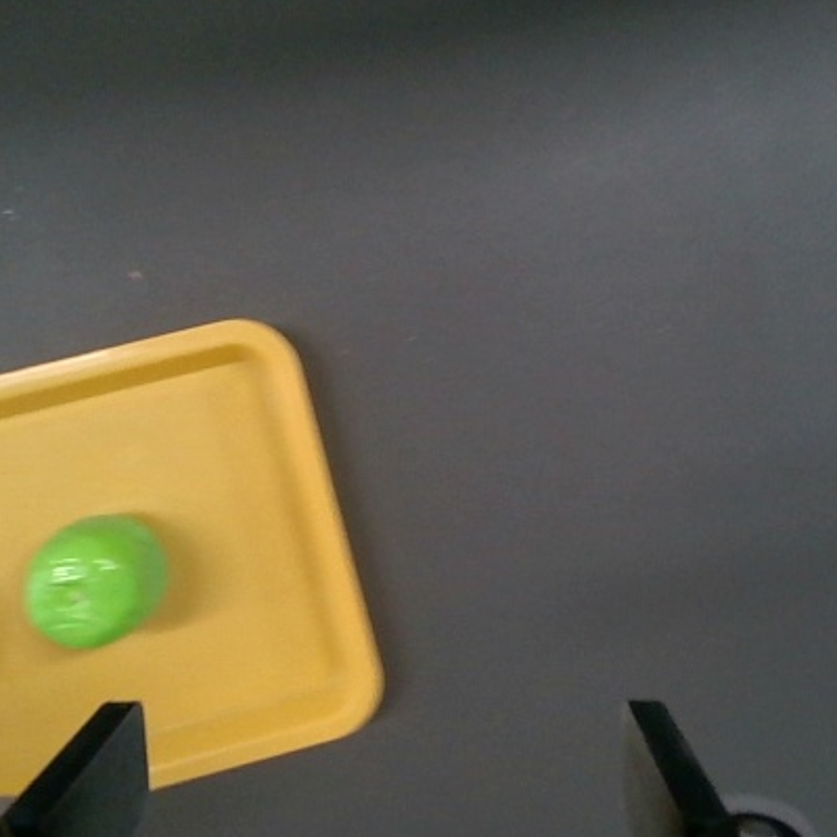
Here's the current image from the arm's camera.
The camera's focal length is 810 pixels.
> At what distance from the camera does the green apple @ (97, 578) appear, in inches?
The depth is 17.3 inches.
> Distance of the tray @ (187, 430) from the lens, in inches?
I'd estimate 19.7 inches.
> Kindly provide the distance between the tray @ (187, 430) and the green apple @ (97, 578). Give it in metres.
About 0.107 metres.
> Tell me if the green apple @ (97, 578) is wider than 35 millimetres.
Yes.
